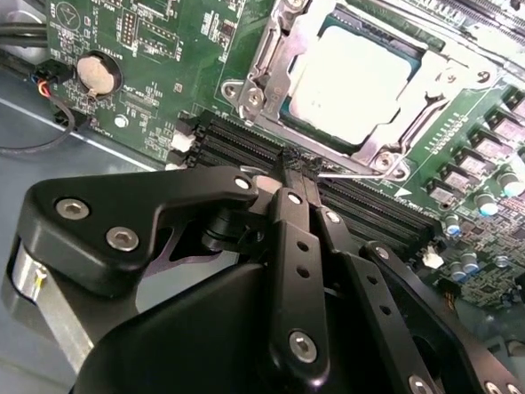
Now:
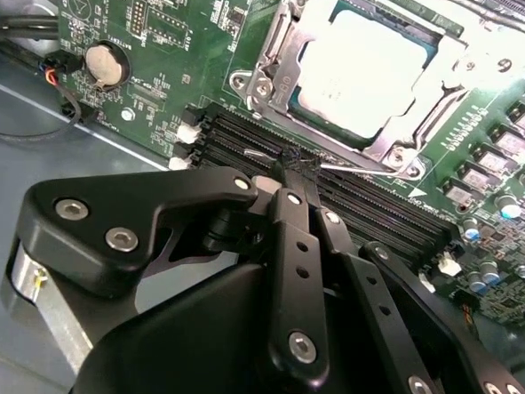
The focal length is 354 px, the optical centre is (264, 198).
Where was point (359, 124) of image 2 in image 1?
[349, 131]
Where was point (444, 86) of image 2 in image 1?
[427, 96]
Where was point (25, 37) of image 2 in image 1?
[12, 45]
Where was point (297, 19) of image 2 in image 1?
[286, 32]
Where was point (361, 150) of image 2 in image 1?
[349, 155]
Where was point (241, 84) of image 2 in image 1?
[232, 92]
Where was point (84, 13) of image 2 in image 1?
[74, 24]
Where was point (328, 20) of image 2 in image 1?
[316, 35]
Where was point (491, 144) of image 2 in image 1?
[471, 148]
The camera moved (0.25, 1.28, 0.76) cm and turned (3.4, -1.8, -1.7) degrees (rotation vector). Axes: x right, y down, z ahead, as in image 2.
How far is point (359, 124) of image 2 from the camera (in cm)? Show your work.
Match in image 1: (349, 131)
Lens distortion: small
Corrected for the turn = (349, 131) rotated by (-3.4, 1.8, 1.7) degrees = (362, 155)
Parallax in y = 155 − 124 = 31 px
Pixels from centre = 155 − 198 = -43 px
Depth = (focal length × move down − pixels from centre × move ahead) / parallax = (354 × 1.28 − (-43) × 0.76) / 31 = (453.12 − (-32.68)) / 31 = 485.8 / 31 = 15.7 cm
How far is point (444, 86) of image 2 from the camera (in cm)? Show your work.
Match in image 1: (427, 96)
Lens distortion: small
Corrected for the turn = (427, 96) rotated by (-3.4, 1.8, 1.7) degrees = (441, 122)
Parallax in y = 122 − 86 = 36 px
Pixels from centre = 122 − 198 = -76 px
Depth = (focal length × move down − pixels from centre × move ahead) / parallax = (354 × 1.28 − (-76) × 0.76) / 36 = (453.12 − (-57.76)) / 36 = 510.88 / 36 = 14.2 cm
